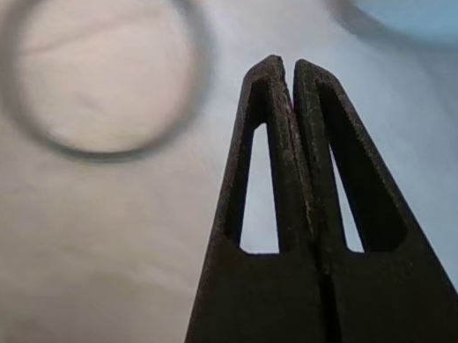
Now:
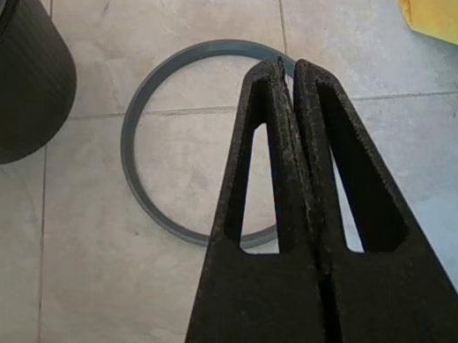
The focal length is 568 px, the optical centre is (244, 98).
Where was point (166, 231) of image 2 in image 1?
[71, 160]
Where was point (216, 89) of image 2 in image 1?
[79, 12]
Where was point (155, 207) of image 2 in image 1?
[55, 142]
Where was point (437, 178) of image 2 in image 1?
[306, 39]
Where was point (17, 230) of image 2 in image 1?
out of view
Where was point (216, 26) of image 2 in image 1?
out of view
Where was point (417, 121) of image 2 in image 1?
out of view
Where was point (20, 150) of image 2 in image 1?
out of view
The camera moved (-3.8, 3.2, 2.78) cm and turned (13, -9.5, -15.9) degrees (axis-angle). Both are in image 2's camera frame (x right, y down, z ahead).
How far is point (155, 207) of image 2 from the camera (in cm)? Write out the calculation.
In image 1: (55, 142)
Lens distortion: small
Without the rotation = (55, 142) rotated by (-13, 9.5, 15.9) degrees = (127, 229)
Disparity in x = 127 - 155 = -28 px
Pixels from centre = 127 - 244 = -117 px
Depth = (focal length * move right - pixels from centre * move ahead) / disparity = (568 * (-3.8) - (-117) * 2.78) / (-28) = (-2158.4 - (-325.26)) / (-28) = -1833.14 / (-28) = 65.5 cm
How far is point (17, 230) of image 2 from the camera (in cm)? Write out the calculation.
In image 1: out of view, so can't triangulate
Depth by eye ~ 66.4 cm
